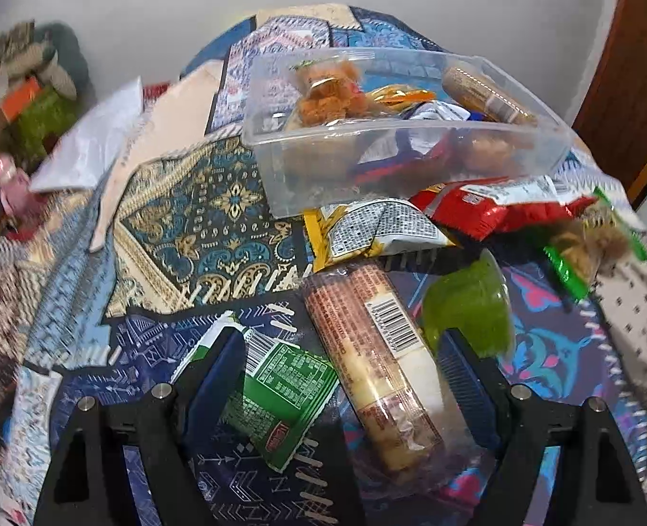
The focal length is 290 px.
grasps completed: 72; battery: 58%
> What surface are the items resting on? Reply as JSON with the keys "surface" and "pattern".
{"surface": "fabric cover", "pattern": "multicoloured patchwork"}
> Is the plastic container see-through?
Yes, the container is clear plastic.
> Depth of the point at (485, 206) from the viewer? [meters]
0.129 metres
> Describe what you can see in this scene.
Several packaged snacks lie on a patterned patchwork fabric, with a clear plastic container holding more of them behind. Two black gripper fingers reach in from the bottom of the view. A few other items, including what look like soft toys, are at the left edge.
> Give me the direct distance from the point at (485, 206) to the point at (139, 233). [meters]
0.240 metres
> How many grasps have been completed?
72 grasps have been completed.
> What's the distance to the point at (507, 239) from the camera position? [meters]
0.180 metres
